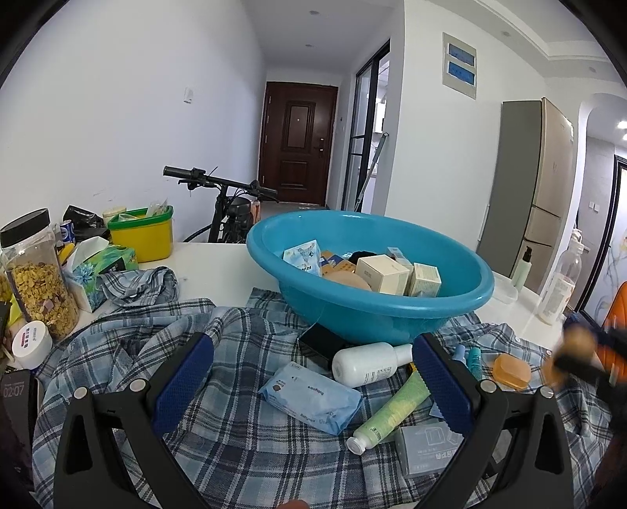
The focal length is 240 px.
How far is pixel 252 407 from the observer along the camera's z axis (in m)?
0.18

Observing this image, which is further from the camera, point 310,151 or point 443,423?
point 310,151

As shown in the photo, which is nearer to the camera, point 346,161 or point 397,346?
point 397,346

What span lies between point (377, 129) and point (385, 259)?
243.5 cm

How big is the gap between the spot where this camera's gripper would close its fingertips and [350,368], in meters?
0.10

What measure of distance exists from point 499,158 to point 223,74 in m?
2.24

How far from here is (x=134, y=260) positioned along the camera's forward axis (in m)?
0.34

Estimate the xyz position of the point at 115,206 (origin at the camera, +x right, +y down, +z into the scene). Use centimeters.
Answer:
(-69.5, -20.4, 62.2)

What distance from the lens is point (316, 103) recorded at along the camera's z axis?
3.36m

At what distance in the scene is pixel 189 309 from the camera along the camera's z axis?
0.870ft

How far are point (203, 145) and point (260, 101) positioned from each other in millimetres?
2267

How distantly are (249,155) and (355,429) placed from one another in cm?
327.9

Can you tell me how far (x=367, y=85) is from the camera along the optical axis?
215.6cm

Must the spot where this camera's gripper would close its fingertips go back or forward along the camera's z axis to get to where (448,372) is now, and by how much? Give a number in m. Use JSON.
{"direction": "back", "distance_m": 0.056}

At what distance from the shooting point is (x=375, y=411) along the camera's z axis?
19.1cm

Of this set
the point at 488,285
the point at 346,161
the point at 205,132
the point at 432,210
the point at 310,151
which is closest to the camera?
the point at 488,285

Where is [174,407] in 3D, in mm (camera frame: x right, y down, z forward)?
(-49, 51, 64)

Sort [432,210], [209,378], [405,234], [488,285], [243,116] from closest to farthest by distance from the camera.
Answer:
1. [209,378]
2. [488,285]
3. [405,234]
4. [432,210]
5. [243,116]

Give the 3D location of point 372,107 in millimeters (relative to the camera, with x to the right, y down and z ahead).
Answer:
(619, -1631, 2056)

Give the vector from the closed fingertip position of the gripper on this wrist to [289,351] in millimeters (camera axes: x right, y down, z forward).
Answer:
(-24, 60, 120)

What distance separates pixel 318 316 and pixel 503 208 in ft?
6.21

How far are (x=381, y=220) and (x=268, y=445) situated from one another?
42.8cm

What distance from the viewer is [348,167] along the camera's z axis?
2.96 m

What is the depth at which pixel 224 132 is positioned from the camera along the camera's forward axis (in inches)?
68.01

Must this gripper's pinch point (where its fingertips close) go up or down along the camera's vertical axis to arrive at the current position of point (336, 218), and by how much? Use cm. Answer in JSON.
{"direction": "up", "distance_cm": 12.4}

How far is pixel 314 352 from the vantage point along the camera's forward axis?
9.94 inches

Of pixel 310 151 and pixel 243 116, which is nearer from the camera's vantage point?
pixel 243 116
